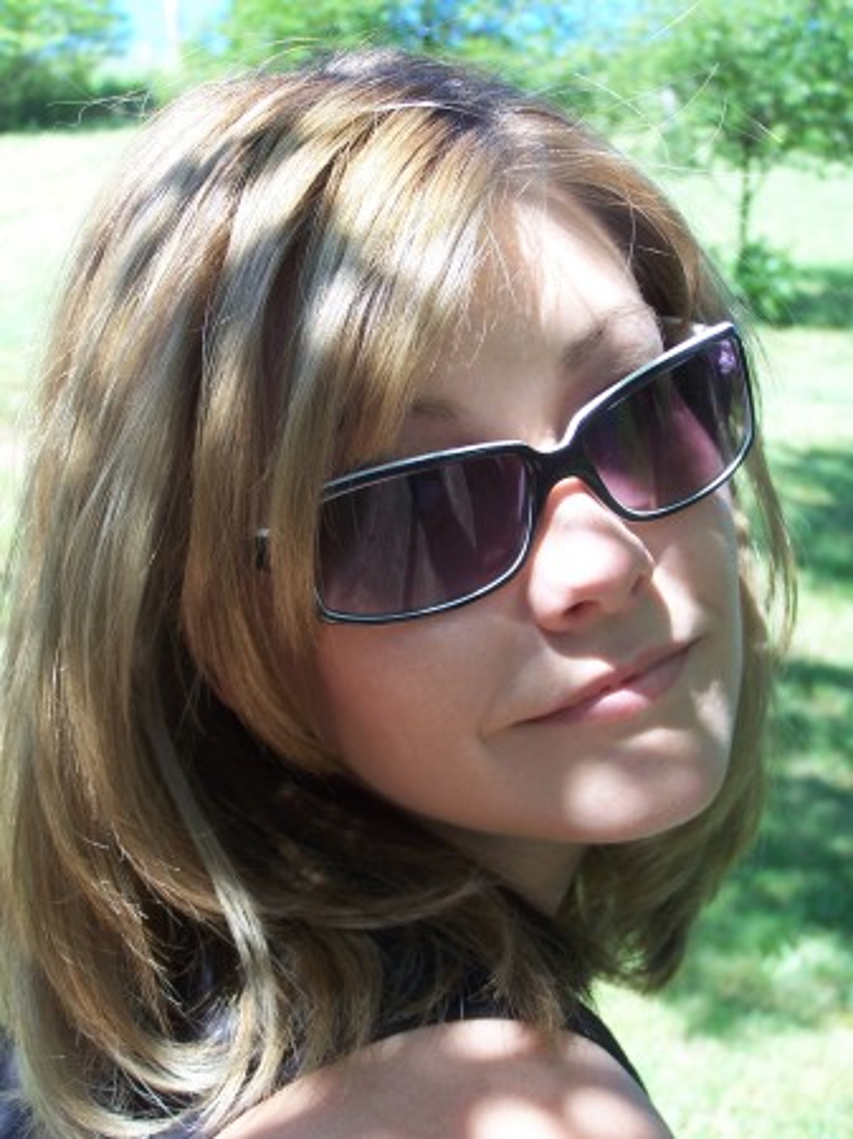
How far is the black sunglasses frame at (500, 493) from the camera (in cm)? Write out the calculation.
Opposite edges: (316, 577), (754, 393)
Real span ≈ 13.8 cm
Span in the image = √((754 - 316)² + (577 - 393)²) = 475 px
Focal length ≈ 2200 px
Depth = focal length · real span / span in the image = 2200 · 13.8 / 475 = 63.9 cm
